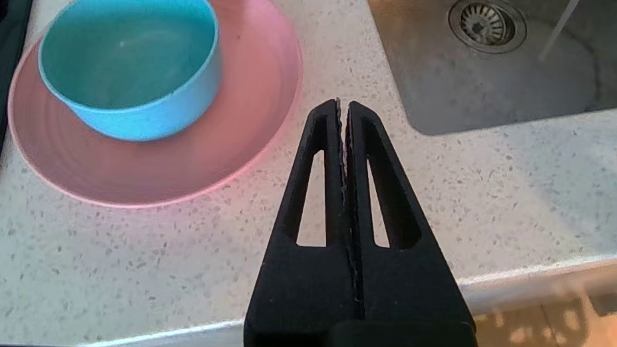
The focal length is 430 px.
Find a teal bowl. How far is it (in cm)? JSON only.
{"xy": [132, 56], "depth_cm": 32.9}
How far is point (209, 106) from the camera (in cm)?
29.7
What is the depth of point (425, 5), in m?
0.694
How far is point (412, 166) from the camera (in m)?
0.299
